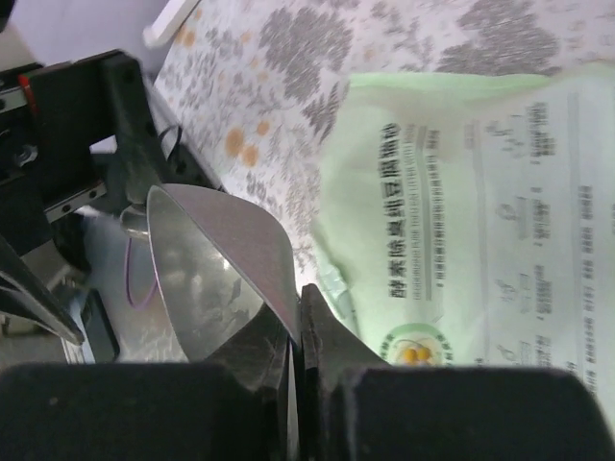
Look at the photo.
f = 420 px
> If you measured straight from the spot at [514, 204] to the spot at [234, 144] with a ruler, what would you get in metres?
0.396 meters
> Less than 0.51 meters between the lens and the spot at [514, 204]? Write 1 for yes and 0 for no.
1
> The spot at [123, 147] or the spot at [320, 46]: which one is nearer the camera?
The spot at [123, 147]
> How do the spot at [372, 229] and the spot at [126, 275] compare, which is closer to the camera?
The spot at [372, 229]
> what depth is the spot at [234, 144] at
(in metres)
0.553 meters
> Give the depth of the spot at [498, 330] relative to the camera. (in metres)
0.253 meters
